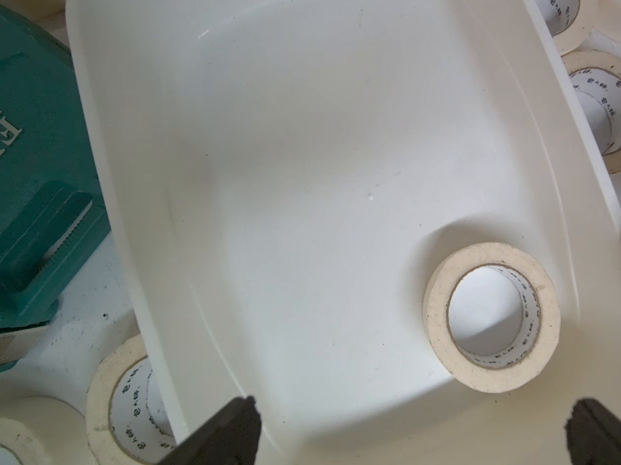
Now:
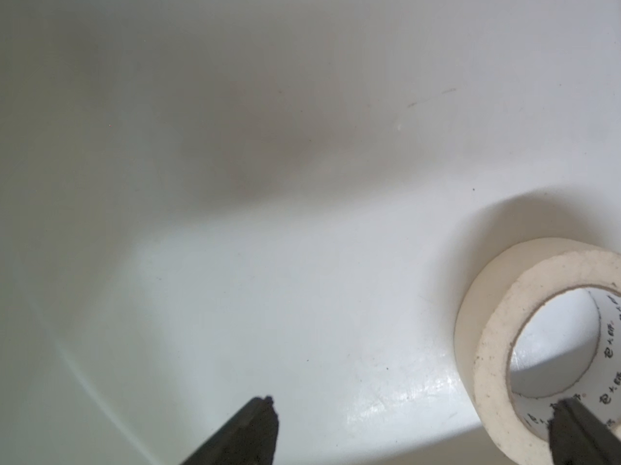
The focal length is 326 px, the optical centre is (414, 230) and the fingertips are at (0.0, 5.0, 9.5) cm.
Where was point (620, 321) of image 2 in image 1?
[524, 289]
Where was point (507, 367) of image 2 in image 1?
[448, 322]
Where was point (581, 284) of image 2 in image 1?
[483, 264]
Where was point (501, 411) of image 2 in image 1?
[449, 349]
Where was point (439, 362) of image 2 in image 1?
[416, 335]
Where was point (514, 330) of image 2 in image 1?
[447, 297]
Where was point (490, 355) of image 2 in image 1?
[435, 313]
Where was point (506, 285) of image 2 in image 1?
[438, 271]
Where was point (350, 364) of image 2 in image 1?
[359, 344]
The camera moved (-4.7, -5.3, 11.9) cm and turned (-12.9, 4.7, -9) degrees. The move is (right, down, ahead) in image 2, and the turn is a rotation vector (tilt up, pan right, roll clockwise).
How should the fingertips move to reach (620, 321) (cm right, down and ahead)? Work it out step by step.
Match in image 1: (524, 289)
Lens distortion: small
Corrected for the turn = (524, 289) rotated by (12.9, -4.7, 9) degrees = (489, 228)
Parallax in x = 489 - 620 = -131 px
Pixels from centre = 489 - 414 = 75 px
Depth = (focal length · move right - pixels from centre · move ahead) / parallax = (326 · (-4.7) - 75 · 11.9) / (-131) = (-1532.2 - 892.5) / (-131) = -2424.7 / (-131) = 18.5 cm
Right of the camera ≈ 11.7 cm
Down from the camera ≈ 4.8 cm
Offset = (right, down, depth) - fingertips = (11.7, 4.8, 18.5) - (0.0, 5.0, 9.5) = (11.7, -0.2, 9.0) cm
Would the fingertips close on that exact spot? no
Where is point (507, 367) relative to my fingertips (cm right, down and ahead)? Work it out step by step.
Match in image 1: (448, 322)
Lens distortion: small
Corrected for the turn = (448, 322) rotated by (12.9, -4.7, 9) degrees = (412, 248)
Parallax in y = 248 - 367 = -119 px
Pixels from centre = 248 - 230 = 18 px
Depth = (focal length · move down - pixels from centre · move ahead) / parallax = (326 · (-5.3) - 18 · 11.9) / (-119) = (-1727.8 - 214.2) / (-119) = -1942 / (-119) = 16.3 cm
Right of the camera ≈ 4.6 cm
Down from the camera ≈ 6.4 cm
Offset = (right, down, depth) - fingertips = (4.6, 6.4, 16.3) - (0.0, 5.0, 9.5) = (4.6, 1.4, 6.8) cm
Would the fingertips close on that exact spot? no
